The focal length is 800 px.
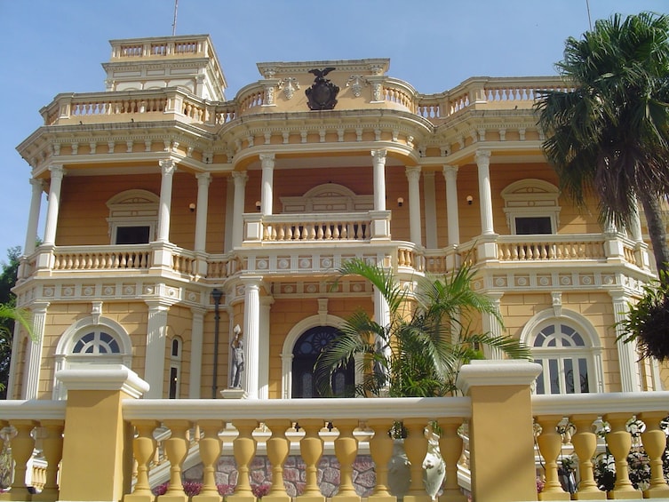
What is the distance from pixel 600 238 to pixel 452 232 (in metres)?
3.65

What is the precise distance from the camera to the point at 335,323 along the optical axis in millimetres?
20406

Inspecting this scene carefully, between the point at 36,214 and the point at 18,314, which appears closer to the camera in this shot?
the point at 18,314

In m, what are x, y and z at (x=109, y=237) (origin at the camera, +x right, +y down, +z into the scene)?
(-6.30, -0.37, 22.33)

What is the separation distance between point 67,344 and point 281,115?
790 centimetres

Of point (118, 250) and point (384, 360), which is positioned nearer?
point (384, 360)

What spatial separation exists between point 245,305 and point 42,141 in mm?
7599

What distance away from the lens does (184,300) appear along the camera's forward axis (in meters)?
20.4

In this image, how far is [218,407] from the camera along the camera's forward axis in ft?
19.2

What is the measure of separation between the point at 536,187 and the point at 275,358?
8.45 m

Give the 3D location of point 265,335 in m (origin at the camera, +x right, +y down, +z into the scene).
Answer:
(-1.75, 2.13, 20.12)

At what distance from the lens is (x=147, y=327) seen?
19875 mm

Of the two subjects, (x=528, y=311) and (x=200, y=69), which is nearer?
(x=528, y=311)

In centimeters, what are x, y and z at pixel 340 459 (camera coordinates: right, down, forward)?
(4, 151, 575)

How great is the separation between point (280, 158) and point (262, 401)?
15.6 m

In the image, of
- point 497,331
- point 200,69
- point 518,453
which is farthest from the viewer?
point 200,69

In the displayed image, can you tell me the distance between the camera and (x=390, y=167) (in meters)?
22.3

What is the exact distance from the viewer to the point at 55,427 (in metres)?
5.84

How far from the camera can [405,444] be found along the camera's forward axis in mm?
5750

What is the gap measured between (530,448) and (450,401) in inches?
24.9

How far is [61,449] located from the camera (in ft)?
19.2

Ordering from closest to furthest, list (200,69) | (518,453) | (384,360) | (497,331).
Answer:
(518,453)
(384,360)
(497,331)
(200,69)

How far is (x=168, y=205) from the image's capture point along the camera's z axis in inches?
820
